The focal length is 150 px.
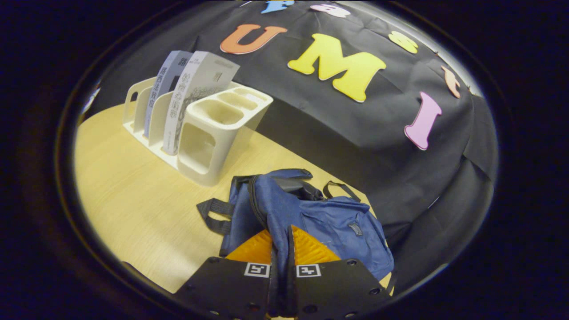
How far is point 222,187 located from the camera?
0.280m

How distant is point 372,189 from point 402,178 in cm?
17.2

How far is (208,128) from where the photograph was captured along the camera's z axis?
0.633ft

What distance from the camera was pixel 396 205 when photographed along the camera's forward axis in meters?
0.584

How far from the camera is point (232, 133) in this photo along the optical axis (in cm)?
20.4

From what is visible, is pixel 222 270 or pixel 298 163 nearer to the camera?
pixel 222 270

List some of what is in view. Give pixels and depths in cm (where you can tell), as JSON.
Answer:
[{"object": "bookshelf", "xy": [209, 146], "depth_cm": 23.1}, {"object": "schoolbag", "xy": [329, 218]}]

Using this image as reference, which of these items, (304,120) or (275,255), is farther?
(304,120)

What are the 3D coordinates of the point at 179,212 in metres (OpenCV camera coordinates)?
(-0.166, 0.072, 0.187)

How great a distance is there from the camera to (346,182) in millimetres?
635

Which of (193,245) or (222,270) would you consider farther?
(193,245)

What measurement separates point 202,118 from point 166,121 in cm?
11.3

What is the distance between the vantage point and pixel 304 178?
18.74 inches

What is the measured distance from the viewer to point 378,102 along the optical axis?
422 mm

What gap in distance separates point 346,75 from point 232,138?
0.541 meters

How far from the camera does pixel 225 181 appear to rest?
29.8 cm

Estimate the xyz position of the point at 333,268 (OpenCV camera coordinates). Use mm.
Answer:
(28, 58, 59)

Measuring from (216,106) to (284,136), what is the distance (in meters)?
0.376
